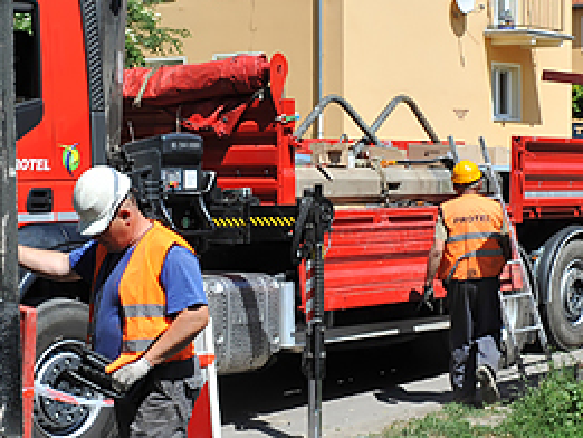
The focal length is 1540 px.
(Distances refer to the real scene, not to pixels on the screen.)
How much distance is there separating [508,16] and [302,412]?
27.3 meters

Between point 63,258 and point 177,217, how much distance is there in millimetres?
3552

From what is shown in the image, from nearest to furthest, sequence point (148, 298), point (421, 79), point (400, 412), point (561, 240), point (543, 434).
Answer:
point (148, 298) → point (543, 434) → point (400, 412) → point (561, 240) → point (421, 79)

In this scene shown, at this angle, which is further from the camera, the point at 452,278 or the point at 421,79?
the point at 421,79

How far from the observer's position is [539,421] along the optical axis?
9270mm

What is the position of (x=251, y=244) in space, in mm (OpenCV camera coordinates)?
(-266, 171, 10223)

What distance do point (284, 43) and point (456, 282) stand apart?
22.5m

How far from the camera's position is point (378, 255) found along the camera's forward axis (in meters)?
10.9

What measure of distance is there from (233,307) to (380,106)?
23.4 metres

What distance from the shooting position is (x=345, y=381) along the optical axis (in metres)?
12.4

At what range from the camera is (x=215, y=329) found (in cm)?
945

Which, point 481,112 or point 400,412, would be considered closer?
point 400,412

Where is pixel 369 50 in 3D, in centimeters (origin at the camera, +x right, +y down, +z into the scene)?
(165, -354, 3252)

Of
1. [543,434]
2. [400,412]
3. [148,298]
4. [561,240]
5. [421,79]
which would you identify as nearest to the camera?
[148,298]

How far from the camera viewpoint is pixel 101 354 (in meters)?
5.62

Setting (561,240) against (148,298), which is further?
(561,240)

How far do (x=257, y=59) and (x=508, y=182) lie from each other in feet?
12.4

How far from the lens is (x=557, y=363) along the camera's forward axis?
1152 centimetres

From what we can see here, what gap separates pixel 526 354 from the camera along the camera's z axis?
1323 centimetres

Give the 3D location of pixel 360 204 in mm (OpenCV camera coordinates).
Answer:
(502, -105, 11180)

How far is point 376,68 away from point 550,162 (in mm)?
19536

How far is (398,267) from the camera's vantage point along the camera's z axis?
36.5ft

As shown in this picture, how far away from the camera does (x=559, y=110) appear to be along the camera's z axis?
39.4 meters
